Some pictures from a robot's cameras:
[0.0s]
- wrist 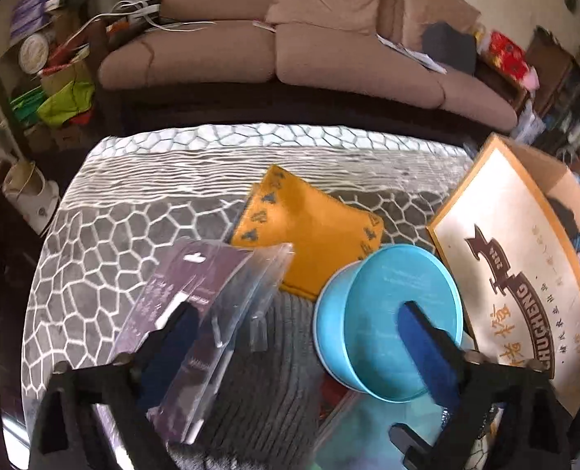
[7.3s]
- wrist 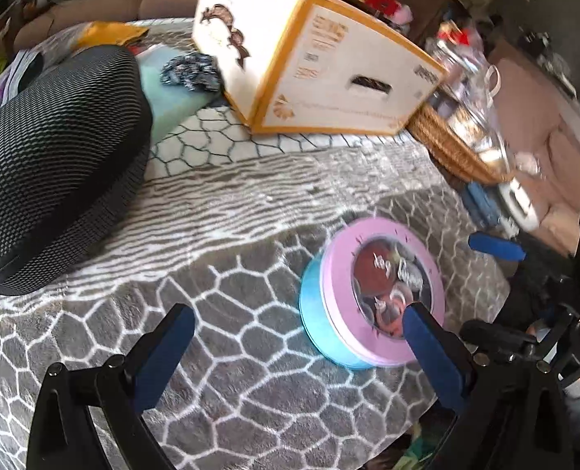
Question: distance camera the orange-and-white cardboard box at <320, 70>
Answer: 8.0 in.

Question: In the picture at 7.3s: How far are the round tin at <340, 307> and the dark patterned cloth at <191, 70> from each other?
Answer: 11.3 in.

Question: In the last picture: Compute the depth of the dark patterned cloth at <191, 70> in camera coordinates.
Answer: 9.2 in.

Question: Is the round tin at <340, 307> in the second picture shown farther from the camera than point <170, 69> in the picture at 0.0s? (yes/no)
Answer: No.

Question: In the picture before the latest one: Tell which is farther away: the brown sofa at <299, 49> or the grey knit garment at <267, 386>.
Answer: The brown sofa.

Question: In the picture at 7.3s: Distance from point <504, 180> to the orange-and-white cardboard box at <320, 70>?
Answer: 17.6 in.

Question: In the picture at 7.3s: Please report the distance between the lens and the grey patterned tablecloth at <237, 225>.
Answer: 7.9 in.

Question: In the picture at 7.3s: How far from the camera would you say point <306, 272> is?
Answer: 7.4 in.

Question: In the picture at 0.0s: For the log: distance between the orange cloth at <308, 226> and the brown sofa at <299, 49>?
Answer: 28.6 in.

